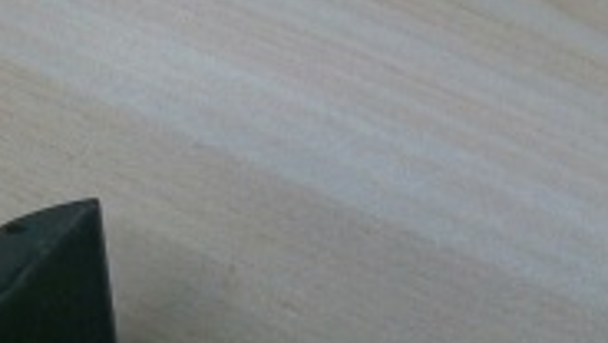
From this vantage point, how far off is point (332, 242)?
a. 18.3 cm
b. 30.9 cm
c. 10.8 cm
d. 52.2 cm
c.
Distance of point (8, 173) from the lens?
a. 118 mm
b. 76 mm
a.
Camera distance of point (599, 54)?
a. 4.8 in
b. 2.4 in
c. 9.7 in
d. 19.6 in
a.
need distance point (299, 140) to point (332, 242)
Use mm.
19 mm
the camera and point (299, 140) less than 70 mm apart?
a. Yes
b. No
b.
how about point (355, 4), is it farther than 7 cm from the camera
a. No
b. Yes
b.
